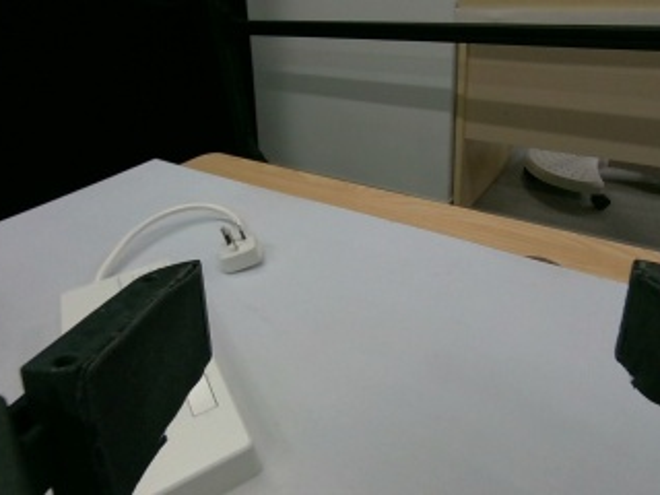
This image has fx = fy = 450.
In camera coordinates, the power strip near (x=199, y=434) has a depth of 244 mm.
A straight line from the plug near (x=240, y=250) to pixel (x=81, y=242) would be 201 mm long.
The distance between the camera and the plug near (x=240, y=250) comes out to 406 mm.
